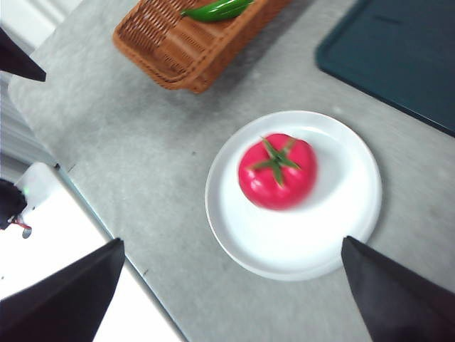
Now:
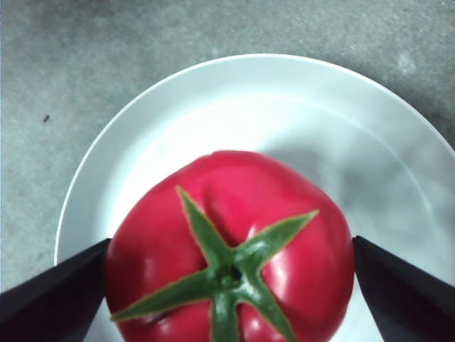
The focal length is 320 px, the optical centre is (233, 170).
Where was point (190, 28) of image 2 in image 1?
[253, 110]
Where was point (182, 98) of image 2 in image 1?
[252, 133]
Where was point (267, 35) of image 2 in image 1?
[284, 108]
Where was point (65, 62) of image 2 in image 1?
[201, 130]
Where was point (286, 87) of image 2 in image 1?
[292, 123]
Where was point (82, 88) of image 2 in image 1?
[209, 139]
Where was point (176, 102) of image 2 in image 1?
[250, 135]
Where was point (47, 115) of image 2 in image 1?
[194, 151]
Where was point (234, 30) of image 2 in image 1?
[271, 108]
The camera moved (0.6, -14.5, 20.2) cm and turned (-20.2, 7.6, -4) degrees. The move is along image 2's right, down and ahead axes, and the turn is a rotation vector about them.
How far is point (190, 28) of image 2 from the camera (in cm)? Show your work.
Same point in image 1: (253, 110)
Lens distortion: small
Without the rotation = (253, 110) rotated by (20.2, -7.6, 4) degrees = (219, -21)
Disparity in y = -21 − 28 = -49 px
Pixels from centre = -21 − 170 = -191 px
Depth = (focal length × move down − pixels from centre × move ahead) / disparity = (320 × (-14.5) − (-191) × 20.2) / (-49) = (-4640 − (-3858.2)) / (-49) = -781.8 / (-49) = 16.0 cm
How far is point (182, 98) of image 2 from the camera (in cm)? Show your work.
Same point in image 1: (252, 133)
Lens distortion: small
Without the rotation = (252, 133) rotated by (20.2, -7.6, 4) degrees = (216, 8)
Disparity in y = 8 − 98 = -90 px
Pixels from centre = 8 − 170 = -162 px
Depth = (focal length × move down − pixels from centre × move ahead) / disparity = (320 × (-14.5) − (-162) × 20.2) / (-90) = (-4640 − (-3272.4)) / (-90) = -1367.6 / (-90) = 15.2 cm
